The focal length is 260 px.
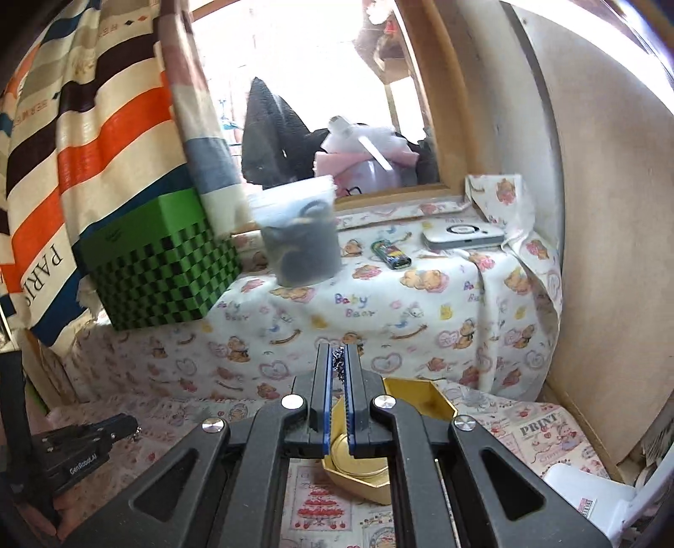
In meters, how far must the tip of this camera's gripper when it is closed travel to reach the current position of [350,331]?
0.136

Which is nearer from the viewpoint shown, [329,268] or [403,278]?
[403,278]

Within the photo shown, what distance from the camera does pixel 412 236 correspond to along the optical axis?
12.82 inches

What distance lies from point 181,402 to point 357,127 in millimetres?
517

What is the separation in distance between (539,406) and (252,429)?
316 mm

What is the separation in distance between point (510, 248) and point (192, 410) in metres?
0.461

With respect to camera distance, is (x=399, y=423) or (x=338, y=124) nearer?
(x=399, y=423)

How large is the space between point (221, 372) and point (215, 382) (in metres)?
0.028

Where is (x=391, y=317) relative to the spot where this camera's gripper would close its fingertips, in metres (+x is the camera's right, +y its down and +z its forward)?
(0.052, -0.004, 0.120)

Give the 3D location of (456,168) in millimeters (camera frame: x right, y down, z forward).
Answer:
(184, -178, 340)

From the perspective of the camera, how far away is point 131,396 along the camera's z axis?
324 mm

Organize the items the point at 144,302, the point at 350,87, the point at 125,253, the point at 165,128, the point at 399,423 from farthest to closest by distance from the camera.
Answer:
the point at 350,87, the point at 165,128, the point at 144,302, the point at 125,253, the point at 399,423

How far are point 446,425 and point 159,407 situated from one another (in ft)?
1.347

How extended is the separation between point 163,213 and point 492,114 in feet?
1.403

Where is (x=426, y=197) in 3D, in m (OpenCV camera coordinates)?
(0.131, -0.128, 0.348)

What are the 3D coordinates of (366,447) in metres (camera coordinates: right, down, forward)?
(0.009, 0.048, 0.066)

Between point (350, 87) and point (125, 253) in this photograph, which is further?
point (350, 87)

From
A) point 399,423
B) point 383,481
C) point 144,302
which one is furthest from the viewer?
point 144,302

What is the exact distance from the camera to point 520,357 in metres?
0.278

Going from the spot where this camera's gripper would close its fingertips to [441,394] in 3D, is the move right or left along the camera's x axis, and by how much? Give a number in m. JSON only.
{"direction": "right", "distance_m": 0.093}

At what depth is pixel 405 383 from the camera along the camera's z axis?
244mm

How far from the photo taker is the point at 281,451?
0.192ft

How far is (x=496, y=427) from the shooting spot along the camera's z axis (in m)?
0.209

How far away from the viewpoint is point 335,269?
0.903 feet

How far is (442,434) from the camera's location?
0.067 meters

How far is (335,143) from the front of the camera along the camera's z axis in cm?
38.5

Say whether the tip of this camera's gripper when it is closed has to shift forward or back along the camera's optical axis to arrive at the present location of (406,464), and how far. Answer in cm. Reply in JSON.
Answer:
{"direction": "back", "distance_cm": 7.8}
